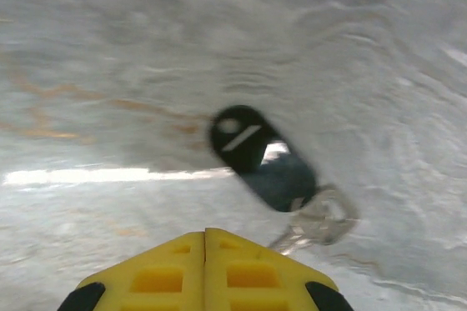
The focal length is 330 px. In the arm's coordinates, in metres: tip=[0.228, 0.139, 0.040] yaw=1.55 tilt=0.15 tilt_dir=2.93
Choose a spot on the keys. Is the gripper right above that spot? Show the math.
Keys: pixel (260, 158)
Going straight down, the gripper lands at: (201, 195)
Error right in the picture: about 0.021 m
Error up in the picture: about 0.014 m
Picture right, in the arm's axes = (cos(yaw), sin(yaw)) = (cos(1.55), sin(1.55)) = (0.021, 1.000)
Picture up, in the arm's axes = (-sin(yaw), cos(yaw)) = (-1.000, 0.021)
Move = error right * picture right + error up * picture up = 0.021 * (0.021, 1.000) + 0.014 * (-1.000, 0.021) = (-0.014, 0.021) m
Target = tip + move = (0.228, 0.139) + (-0.014, 0.021) = (0.214, 0.160) m
Length of the move = sqrt((-0.014)^2 + 0.021^2) = 0.025 m
Lined up (within 0.02 m)? 0.025 >= 0.02, so no
